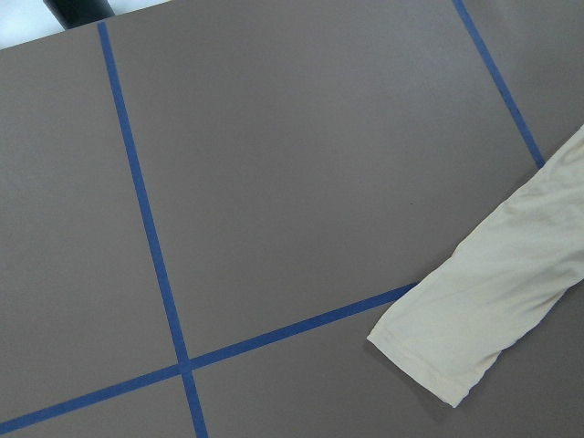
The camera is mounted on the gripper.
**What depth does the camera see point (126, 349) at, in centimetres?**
39.7 centimetres

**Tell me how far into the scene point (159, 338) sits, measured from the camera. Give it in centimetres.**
39.9 centimetres

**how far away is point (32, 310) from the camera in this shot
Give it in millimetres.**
406 millimetres

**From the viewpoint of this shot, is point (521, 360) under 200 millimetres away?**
no

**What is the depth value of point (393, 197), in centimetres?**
43.1 centimetres

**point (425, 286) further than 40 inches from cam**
no

